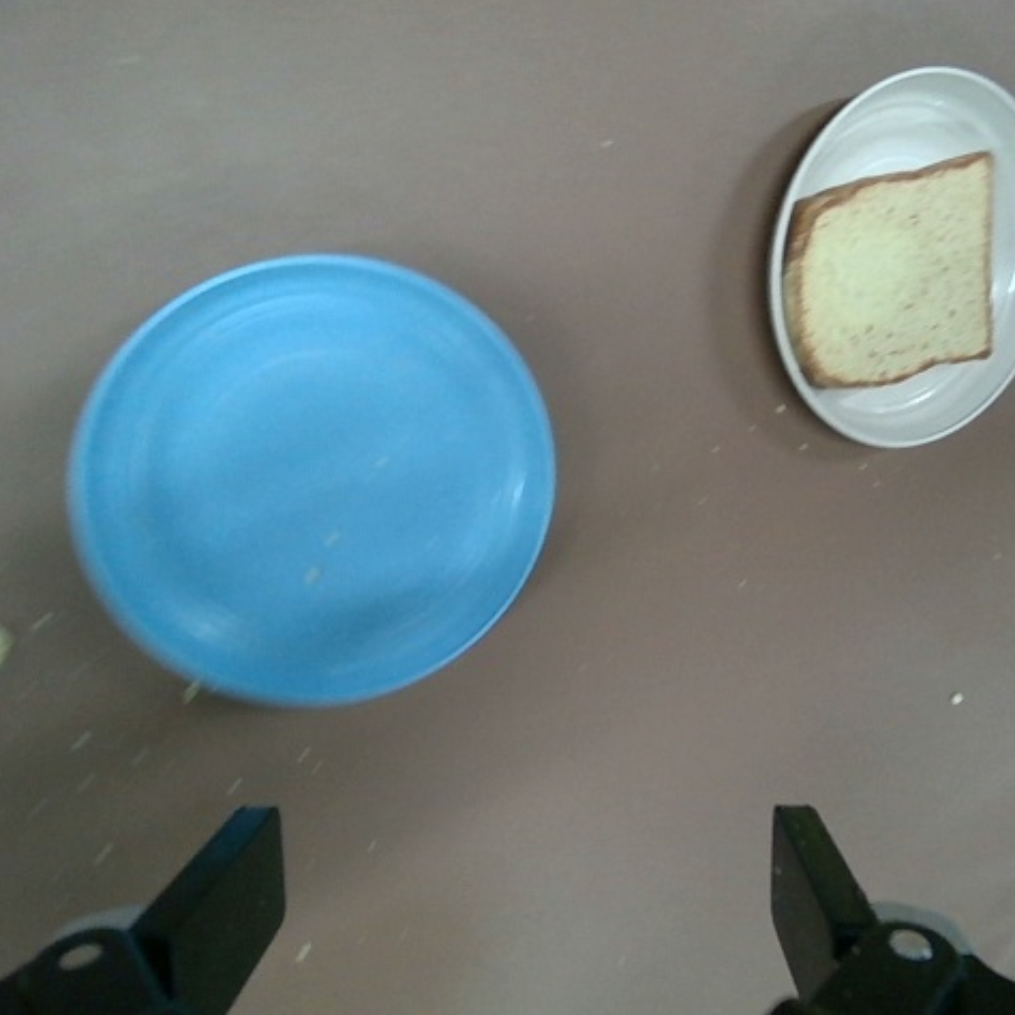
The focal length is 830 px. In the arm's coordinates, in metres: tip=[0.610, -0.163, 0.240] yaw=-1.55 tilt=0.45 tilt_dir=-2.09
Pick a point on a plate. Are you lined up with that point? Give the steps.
Plate: at (311, 478)
Going straight down, the gripper lands at: (353, 496)
Gap right in the picture ≈ -0.017 m
Gap up in the picture ≈ 0.010 m
Picture right, in the arm's axes = (cos(yaw), sin(yaw)) = (cos(-1.55), sin(-1.55)) = (0.021, -1.000)
Picture up, in the arm's axes = (-sin(yaw), cos(yaw)) = (1.000, 0.021)
Move = gap right · picture right + gap up · picture up = -0.017 · (0.021, -1.000) + 0.010 · (1.000, 0.021) = (0.010, 0.017) m
New position = tip + move = (0.610, -0.163) + (0.010, 0.017) = (0.620, -0.146) m
Distance to move = √(0.010² + 0.017²) = 0.01972 m
Lined up (within 0.02 m)? 0.01972 < 0.02, so yes
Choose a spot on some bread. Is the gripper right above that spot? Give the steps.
Bread: at (887, 253)
Going straight down, the gripper lands at: (353, 496)
Gap right in the picture ≈ 0.283 m
Gap up in the picture ≈ 0.100 m
Picture right, in the arm's axes = (cos(yaw), sin(yaw)) = (cos(-1.55), sin(-1.55)) = (0.021, -1.000)
Picture up, in the arm's axes = (-sin(yaw), cos(yaw)) = (1.000, 0.021)
Move = gap right · picture right + gap up · picture up = 0.283 · (0.021, -1.000) + 0.100 · (1.000, 0.021) = (0.106, -0.281) m
New position = tip + move = (0.610, -0.163) + (0.106, -0.281) = (0.716, -0.444) m
Distance to move = √(0.106² + (-0.281)²) = 0.300 m
Lined up (within 0.02 m)? 0.300 ≥ 0.02, so no
